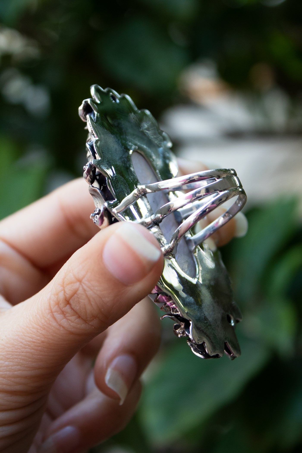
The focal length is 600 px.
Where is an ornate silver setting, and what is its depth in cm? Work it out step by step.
Position in the image: (167, 214)
Edge pixels: (97, 85), (235, 357)
Span in pixels = sqrt((235 - 97)**2 + (357 - 85)**2) = 305 px
True span ~ 6.2 cm
Distance from the camera = focal length * true span / span in pixels = 600 * 6.2 / 305 = 12.2 cm
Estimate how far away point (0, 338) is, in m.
0.12
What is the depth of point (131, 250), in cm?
10.6
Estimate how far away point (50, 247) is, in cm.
17.0
